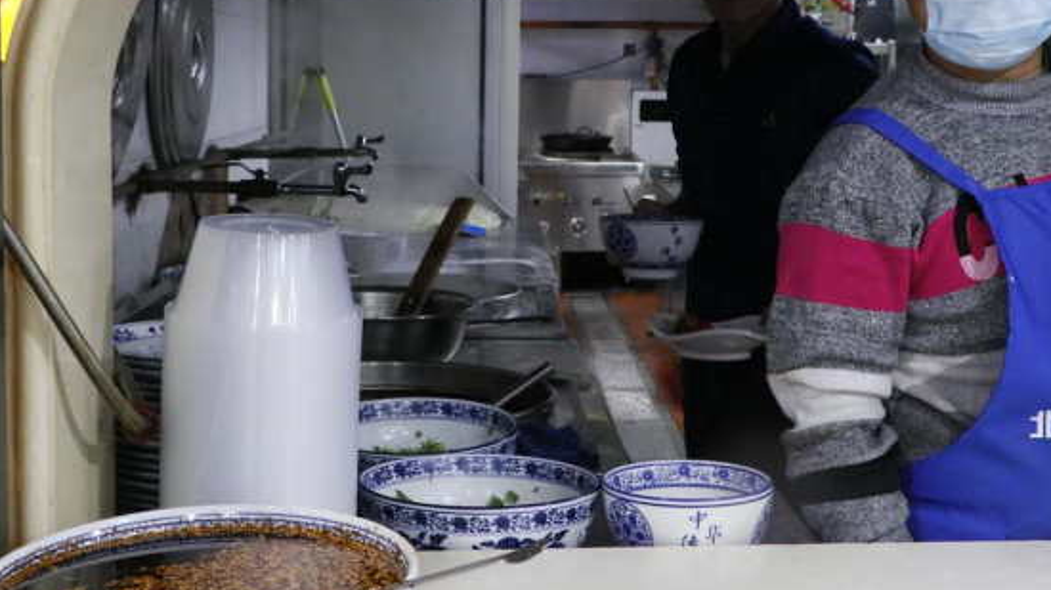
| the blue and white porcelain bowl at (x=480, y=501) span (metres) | 0.23 |
